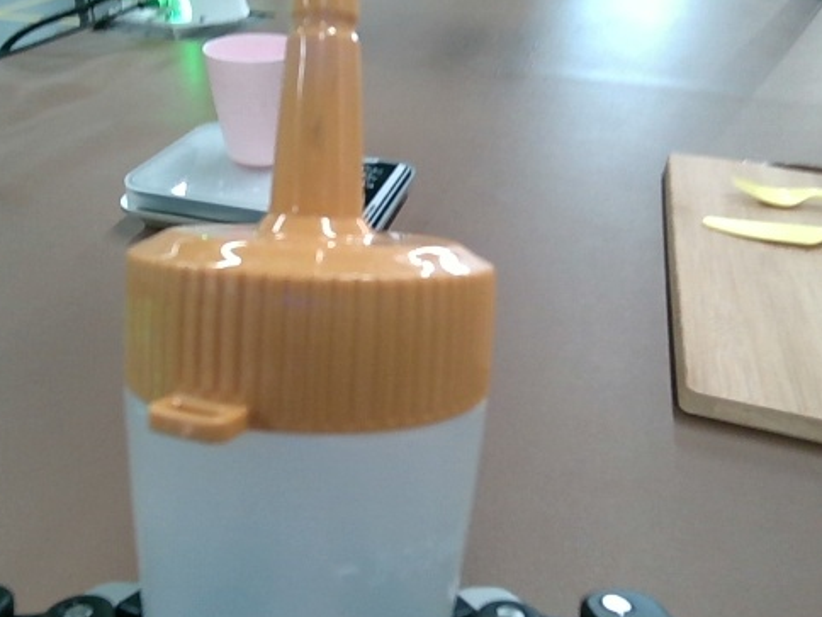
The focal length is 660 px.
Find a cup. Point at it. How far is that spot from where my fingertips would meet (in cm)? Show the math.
Where the fingertips would meet: at (315, 551), depth ≈ 16.4 cm
Cup: at (243, 62), depth ≈ 44.7 cm
Ahead = object depth − fingertip depth = 44.7 − 16.4 = 28.3 cm
Right of the fingertips ≈ -6.8 cm
Down from the fingertips ≈ -23.0 cm
Distance = √(ahead² + right² + down²) = √(28.3² + (-6.8)² + (-23.0)²) = 37.1 cm
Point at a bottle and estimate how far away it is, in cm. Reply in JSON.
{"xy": [308, 361], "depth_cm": 7.2}
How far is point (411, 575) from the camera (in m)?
0.08
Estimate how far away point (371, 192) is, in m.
0.51
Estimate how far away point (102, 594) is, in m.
0.12
